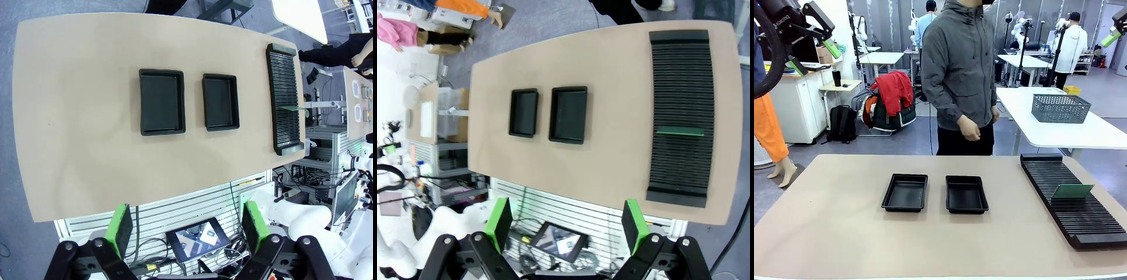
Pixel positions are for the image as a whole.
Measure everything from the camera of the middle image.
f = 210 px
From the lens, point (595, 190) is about sixty-eight centimetres away.
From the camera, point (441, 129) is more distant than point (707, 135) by one hundred forty-four centimetres.
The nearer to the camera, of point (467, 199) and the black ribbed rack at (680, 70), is the black ribbed rack at (680, 70).
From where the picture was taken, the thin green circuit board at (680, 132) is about forty-nine centimetres away.
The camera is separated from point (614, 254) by seventy-nine centimetres.
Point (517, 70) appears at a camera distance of eighty-four centimetres.
